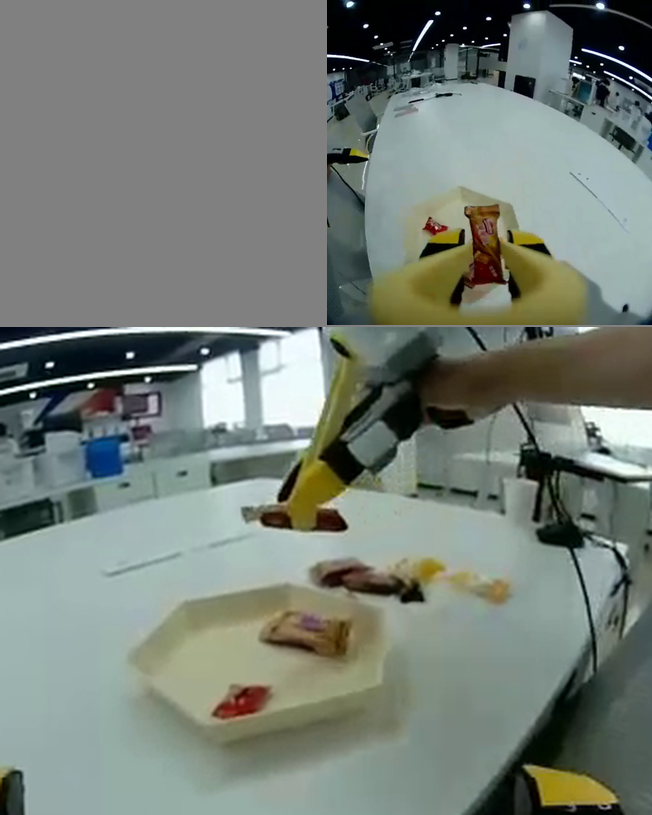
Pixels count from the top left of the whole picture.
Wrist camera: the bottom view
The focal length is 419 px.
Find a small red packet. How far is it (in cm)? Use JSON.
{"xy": [244, 701], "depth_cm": 29.7}
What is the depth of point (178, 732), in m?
0.28
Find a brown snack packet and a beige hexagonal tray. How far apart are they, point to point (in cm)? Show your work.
Brown snack packet: pixel (303, 632), depth ~ 36.7 cm
Beige hexagonal tray: pixel (192, 660), depth ~ 36.5 cm
Offset across the image ~ 10.1 cm
Depth offset = 36.7 - 36.5 = 0.2 cm
Distance = sqrt(offset across the image**2 + depth offset**2) = sqrt(10.1**2 + 0.2**2) = 10.1 cm
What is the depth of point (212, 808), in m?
0.22
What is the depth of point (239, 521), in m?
0.85
